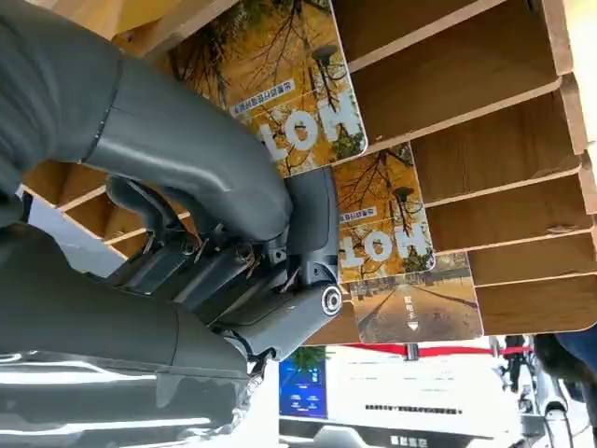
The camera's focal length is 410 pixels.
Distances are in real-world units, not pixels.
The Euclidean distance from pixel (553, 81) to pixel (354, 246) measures 7.2 centimetres.
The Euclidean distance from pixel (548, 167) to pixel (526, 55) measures 3.1 centimetres.
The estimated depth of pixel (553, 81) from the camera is 8.9 centimetres.
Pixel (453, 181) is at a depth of 12.2 centimetres.
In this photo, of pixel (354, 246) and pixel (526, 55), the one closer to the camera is pixel (526, 55).
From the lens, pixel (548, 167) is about 10.8 centimetres away.
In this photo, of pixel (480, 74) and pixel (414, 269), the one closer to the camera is pixel (480, 74).
